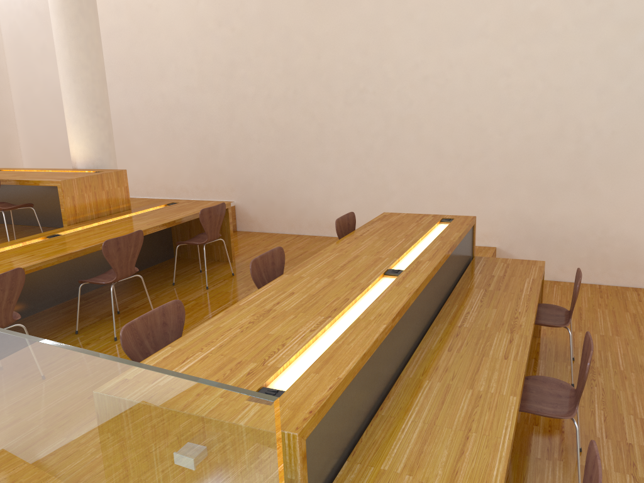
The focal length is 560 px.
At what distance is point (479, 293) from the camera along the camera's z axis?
3572 millimetres

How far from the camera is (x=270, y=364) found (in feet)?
6.59

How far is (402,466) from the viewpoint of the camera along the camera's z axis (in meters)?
1.91

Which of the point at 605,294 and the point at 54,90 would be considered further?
the point at 54,90

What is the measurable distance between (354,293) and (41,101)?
6.97m

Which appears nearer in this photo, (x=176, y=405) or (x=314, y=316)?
(x=176, y=405)

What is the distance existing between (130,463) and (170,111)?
590cm

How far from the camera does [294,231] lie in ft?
22.0

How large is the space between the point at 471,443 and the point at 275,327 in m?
0.88

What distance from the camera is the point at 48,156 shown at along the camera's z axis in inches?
318

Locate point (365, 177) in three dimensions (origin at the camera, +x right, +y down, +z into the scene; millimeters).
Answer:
(485, -715, 6186)

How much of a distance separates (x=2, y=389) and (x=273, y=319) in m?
1.06

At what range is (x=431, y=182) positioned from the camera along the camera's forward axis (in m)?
5.90

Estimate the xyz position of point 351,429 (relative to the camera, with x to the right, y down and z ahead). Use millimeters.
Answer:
(106, 684, 2026)

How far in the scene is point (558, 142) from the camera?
5.32 m

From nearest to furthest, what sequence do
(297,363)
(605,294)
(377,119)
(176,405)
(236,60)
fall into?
(176,405)
(297,363)
(605,294)
(377,119)
(236,60)

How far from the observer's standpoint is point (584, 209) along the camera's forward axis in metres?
5.36

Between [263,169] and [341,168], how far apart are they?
101 cm

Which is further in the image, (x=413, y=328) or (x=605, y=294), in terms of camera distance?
(x=605, y=294)

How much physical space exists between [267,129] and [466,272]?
134 inches

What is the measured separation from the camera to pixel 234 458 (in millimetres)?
1550

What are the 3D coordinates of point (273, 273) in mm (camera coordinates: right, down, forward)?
(-281, 185, 3254)

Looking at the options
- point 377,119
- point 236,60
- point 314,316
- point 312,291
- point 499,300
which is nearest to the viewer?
point 314,316
